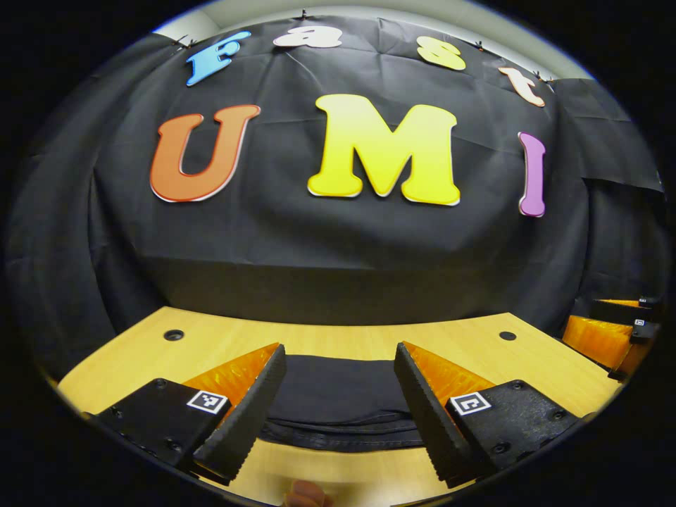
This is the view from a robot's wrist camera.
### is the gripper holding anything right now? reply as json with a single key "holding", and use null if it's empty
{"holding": null}

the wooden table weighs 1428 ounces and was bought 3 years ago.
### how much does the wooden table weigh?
1428 ounces

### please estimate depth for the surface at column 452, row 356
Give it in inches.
15.5

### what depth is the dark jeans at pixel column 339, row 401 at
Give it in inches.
9.8

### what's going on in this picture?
a fisheye view from an open gripper over a wooden table with a folded dark cloth item on it, in front of a black curtain with colourful letters.

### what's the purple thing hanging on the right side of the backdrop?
it's a letter i.

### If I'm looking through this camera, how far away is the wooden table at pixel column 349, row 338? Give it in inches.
18.2

